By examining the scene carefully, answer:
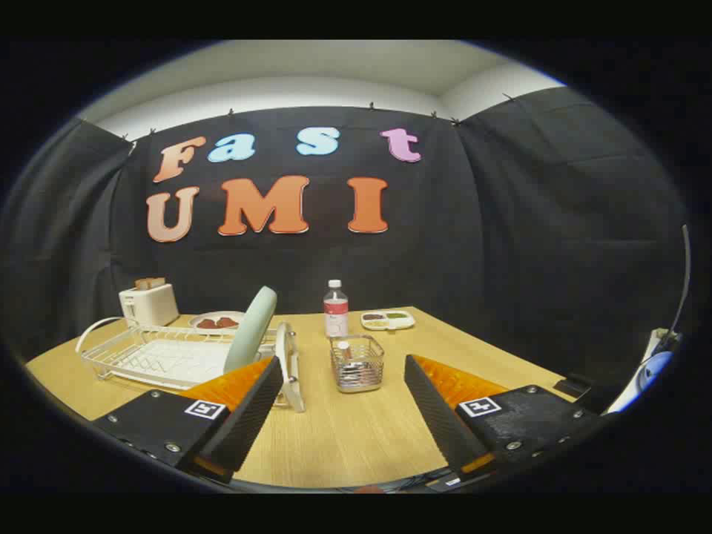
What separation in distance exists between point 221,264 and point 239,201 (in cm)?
27.2

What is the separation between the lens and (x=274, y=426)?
24.2cm

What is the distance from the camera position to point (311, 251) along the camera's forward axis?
831mm

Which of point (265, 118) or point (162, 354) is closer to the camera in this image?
point (162, 354)

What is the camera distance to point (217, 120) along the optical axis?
0.741 meters

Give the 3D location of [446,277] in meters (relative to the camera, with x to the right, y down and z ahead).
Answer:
(0.359, 0.046, 0.921)

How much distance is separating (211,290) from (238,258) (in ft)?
0.572

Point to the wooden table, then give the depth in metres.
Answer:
(337, 437), 0.227 metres

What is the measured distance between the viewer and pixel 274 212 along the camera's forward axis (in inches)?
31.64

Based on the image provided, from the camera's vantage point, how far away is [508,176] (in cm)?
77.1

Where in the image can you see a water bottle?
[335,309]

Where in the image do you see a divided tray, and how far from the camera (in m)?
[387, 320], 0.690 m

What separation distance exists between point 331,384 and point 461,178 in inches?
39.51

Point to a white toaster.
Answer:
(149,302)

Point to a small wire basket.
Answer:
(357,364)

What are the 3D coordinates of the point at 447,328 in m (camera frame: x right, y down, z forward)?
(0.264, 0.196, 0.639)

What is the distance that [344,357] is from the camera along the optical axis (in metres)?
0.353

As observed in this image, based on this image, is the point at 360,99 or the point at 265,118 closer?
the point at 265,118

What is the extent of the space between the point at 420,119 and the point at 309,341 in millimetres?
1118

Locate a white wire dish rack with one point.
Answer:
(167, 357)

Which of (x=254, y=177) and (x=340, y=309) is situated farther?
(x=254, y=177)

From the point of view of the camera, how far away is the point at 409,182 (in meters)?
0.887

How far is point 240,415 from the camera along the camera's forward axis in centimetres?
7.1
